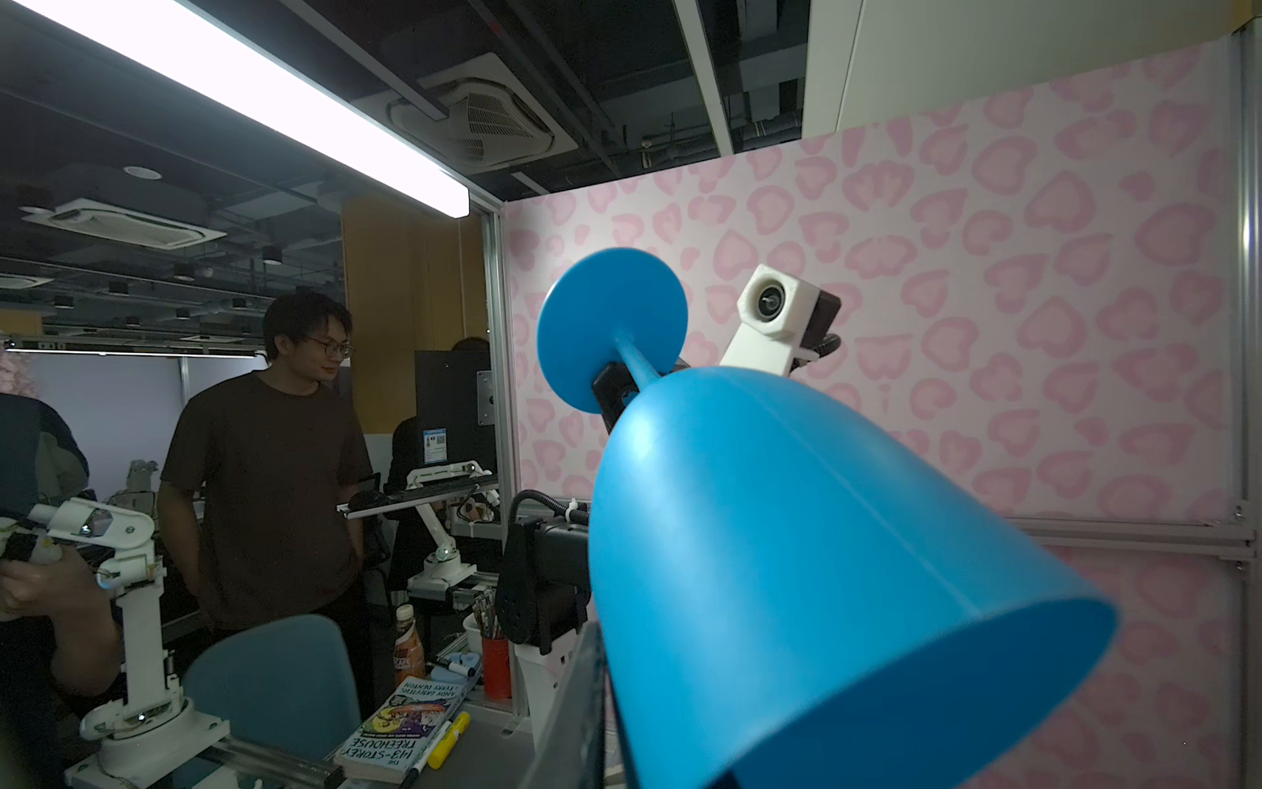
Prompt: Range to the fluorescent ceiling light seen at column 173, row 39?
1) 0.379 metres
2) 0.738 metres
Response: 1

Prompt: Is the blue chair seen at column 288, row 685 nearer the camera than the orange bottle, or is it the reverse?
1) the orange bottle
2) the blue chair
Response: 1

